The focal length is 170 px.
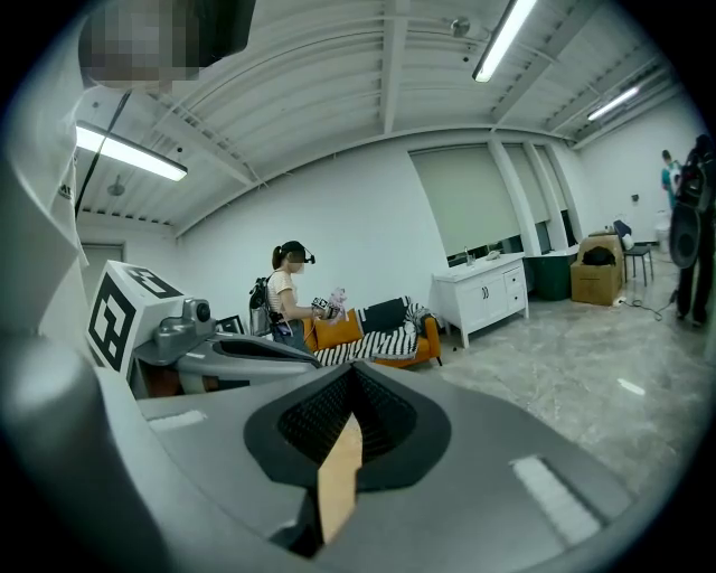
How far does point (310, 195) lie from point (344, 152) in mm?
766

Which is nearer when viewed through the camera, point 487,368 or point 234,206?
point 487,368

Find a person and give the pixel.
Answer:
[284,297]

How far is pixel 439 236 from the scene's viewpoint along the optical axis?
1.99 meters

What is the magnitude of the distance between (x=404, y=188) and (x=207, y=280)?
10.753 feet

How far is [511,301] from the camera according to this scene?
4.967 feet

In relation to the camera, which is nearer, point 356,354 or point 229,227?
point 356,354

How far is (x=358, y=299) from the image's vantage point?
2.12 metres

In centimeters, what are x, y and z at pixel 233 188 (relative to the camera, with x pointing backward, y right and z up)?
(-197.2, -175.9, 136.2)

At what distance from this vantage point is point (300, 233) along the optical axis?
2.12m

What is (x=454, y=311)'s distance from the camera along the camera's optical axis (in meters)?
1.67

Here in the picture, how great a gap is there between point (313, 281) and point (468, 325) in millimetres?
1874

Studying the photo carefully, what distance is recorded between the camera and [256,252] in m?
2.18

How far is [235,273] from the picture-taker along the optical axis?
7.292 feet

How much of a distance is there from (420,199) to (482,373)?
6.664 feet

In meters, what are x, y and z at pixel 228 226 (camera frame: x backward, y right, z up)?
(-2.192, -1.929, 0.857)

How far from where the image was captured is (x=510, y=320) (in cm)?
165.6

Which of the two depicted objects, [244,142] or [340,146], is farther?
[340,146]
